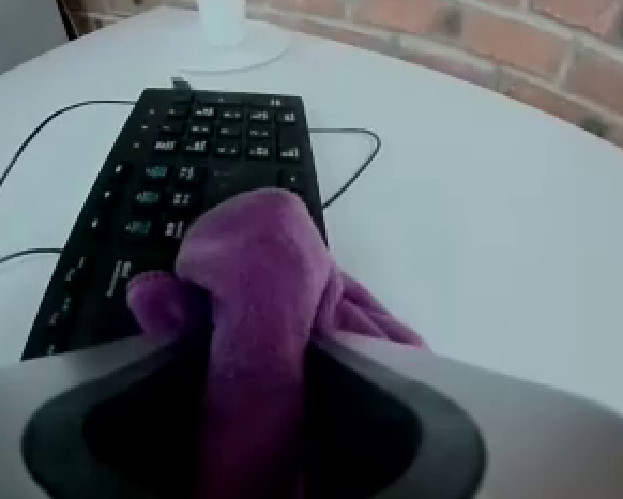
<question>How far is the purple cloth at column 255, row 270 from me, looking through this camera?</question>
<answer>~100mm</answer>
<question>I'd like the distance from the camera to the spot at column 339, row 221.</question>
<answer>~187mm</answer>
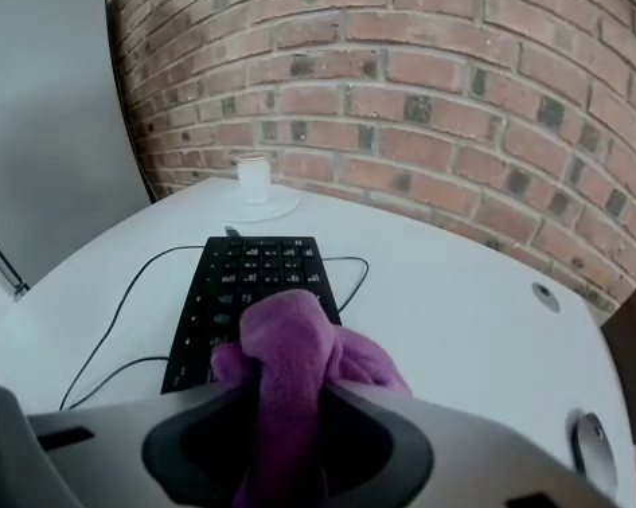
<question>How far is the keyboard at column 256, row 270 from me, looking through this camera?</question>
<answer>~182mm</answer>
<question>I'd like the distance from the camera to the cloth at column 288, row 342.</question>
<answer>~90mm</answer>
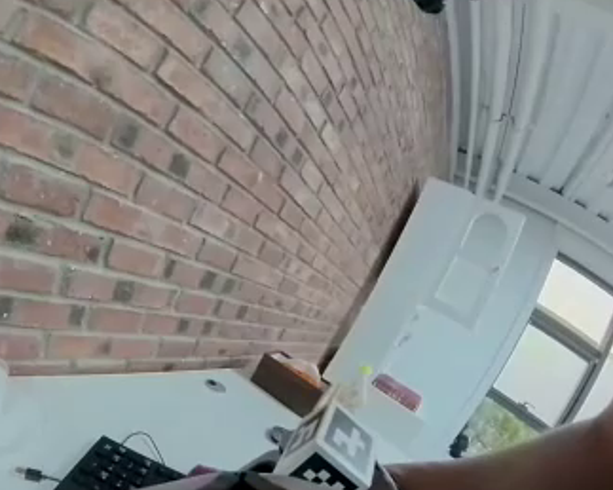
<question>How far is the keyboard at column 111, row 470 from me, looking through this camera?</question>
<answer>~207mm</answer>
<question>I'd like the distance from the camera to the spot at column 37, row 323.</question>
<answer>~300mm</answer>
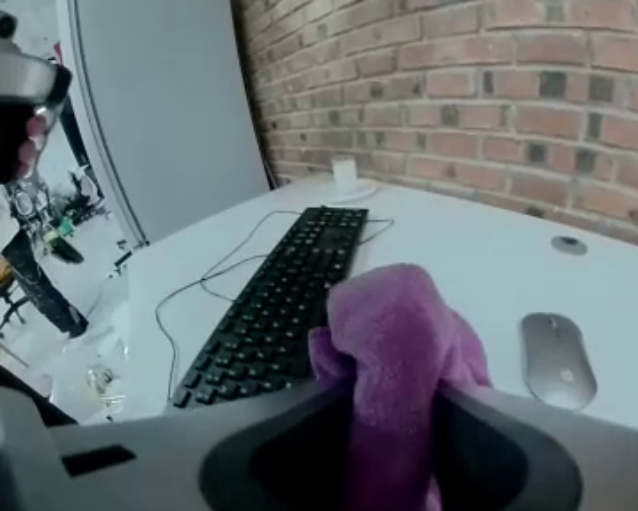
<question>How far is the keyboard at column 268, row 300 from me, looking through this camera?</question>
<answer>~323mm</answer>
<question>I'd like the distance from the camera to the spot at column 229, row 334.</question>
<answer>~291mm</answer>
